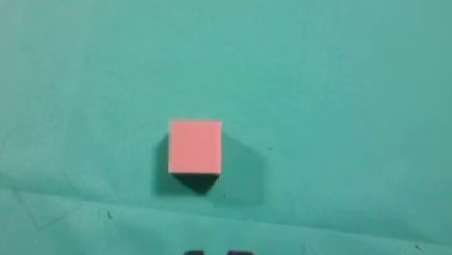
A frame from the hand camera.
grip width for the cube at pixel (x=194, y=146) ... 3.0 centimetres.
the cube at pixel (x=194, y=146) camera distance ... 30.5 centimetres.
